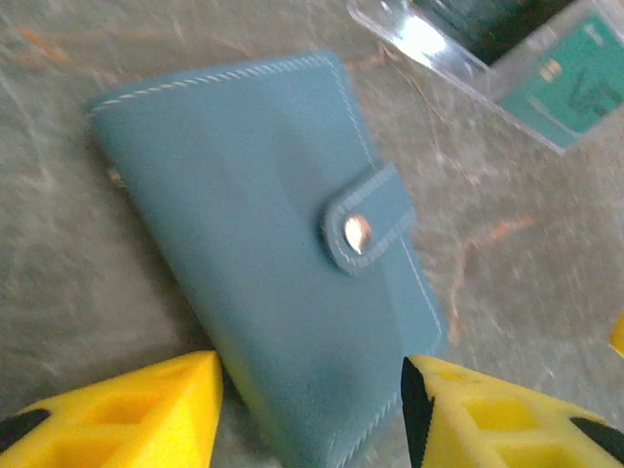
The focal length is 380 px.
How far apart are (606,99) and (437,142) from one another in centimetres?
13.6

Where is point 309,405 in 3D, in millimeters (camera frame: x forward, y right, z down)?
(93, 1, 42)

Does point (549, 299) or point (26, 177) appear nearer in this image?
point (26, 177)

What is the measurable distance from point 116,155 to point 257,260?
0.038 m

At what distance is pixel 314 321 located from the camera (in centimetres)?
9.8

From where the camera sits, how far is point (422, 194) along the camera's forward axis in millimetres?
163

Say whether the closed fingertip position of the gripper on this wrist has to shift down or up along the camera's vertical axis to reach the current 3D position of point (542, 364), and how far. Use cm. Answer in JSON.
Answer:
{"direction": "down", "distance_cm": 3.5}

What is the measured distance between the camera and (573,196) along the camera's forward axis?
0.265 metres

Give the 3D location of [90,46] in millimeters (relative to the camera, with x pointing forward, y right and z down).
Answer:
(93, -53, -46)

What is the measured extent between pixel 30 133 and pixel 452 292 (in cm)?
15.6

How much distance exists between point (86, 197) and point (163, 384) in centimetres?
4.6

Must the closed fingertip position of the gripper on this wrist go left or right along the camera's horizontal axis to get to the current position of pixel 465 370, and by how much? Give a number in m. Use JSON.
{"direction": "right", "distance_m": 0.032}

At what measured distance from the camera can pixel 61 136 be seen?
0.086 m

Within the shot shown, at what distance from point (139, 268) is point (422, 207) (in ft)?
0.376

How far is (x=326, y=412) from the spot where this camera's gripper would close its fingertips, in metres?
0.011

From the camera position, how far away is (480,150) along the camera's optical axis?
7.75 inches

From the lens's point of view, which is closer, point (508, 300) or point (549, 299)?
point (508, 300)

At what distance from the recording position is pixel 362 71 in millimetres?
151

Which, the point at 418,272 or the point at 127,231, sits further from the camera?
the point at 418,272

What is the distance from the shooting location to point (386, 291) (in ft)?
0.380

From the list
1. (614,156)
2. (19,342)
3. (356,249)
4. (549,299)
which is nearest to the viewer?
(19,342)

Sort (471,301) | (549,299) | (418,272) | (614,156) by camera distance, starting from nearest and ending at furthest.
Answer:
(418,272) < (471,301) < (549,299) < (614,156)

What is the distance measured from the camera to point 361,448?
0.102 meters

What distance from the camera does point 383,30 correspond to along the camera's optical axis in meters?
0.162

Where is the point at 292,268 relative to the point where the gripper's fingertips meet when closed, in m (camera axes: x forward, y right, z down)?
(0.002, -0.005, -0.026)

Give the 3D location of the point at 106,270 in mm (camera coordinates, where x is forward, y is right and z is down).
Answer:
(88, -46, 8)

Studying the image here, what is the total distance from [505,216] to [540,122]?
2.92 inches
